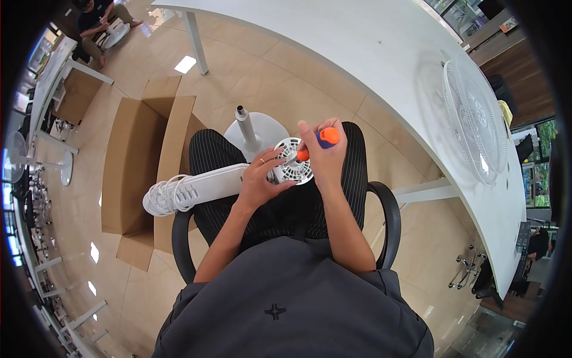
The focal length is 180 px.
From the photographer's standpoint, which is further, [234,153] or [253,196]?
[234,153]

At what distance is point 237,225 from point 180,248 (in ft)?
0.630

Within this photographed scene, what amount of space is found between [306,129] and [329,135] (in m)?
0.035

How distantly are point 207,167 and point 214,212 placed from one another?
0.128 m

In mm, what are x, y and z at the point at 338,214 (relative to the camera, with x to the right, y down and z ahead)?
(96, 60, 310)

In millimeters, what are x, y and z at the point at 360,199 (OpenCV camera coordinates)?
(216, 55, 482)

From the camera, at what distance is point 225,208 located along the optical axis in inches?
17.95

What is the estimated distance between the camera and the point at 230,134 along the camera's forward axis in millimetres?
1088

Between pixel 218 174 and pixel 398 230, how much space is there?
503 millimetres

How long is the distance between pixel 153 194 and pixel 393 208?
653mm

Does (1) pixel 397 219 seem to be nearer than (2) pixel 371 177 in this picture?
Yes

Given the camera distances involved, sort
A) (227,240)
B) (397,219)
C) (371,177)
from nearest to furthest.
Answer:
1. (227,240)
2. (397,219)
3. (371,177)

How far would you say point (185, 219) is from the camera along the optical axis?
16.74 inches

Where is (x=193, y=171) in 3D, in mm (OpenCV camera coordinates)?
(-259, -26, 480)

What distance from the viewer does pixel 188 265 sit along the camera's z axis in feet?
1.291

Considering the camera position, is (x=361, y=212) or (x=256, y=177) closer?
(x=256, y=177)

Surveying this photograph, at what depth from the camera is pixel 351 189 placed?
1.555 ft

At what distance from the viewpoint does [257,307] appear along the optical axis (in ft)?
0.741

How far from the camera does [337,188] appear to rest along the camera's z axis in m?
0.296

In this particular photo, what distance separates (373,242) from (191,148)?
120.7 cm

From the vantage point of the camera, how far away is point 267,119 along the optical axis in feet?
3.647

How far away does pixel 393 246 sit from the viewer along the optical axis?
1.404 feet

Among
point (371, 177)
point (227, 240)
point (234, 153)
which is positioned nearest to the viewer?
point (227, 240)
